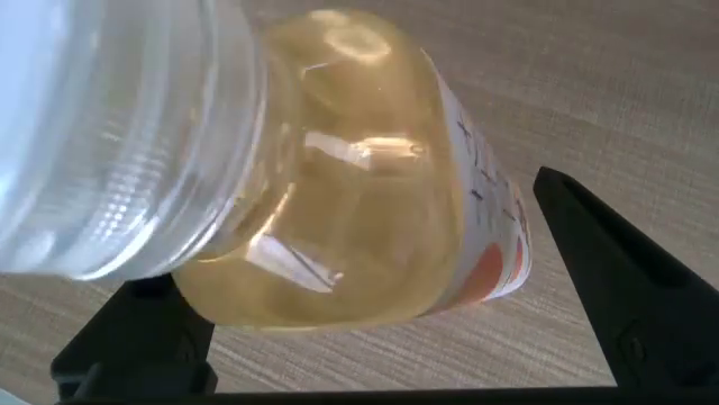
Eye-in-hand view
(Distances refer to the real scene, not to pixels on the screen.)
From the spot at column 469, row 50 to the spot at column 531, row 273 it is 13.9 centimetres.
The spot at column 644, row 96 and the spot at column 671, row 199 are 6.3 centimetres apart.
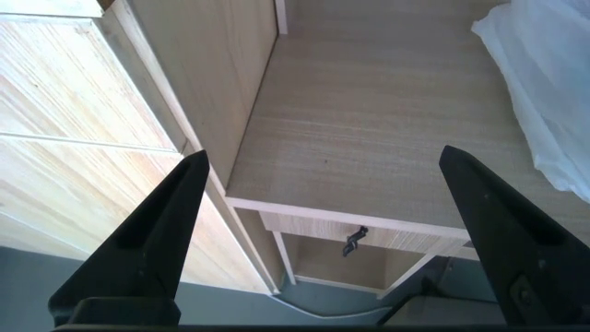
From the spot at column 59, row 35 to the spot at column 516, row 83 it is 45.1 centimetres.
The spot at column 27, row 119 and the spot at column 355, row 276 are 79.8 centimetres apart.
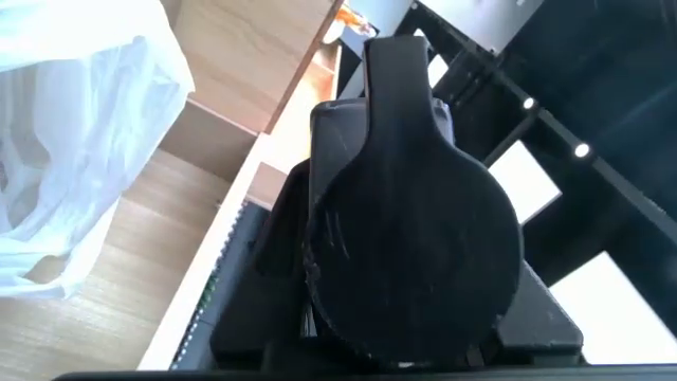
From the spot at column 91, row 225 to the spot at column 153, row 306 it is 16.2 centimetres.
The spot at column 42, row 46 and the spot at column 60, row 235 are 27.0 centimetres apart.
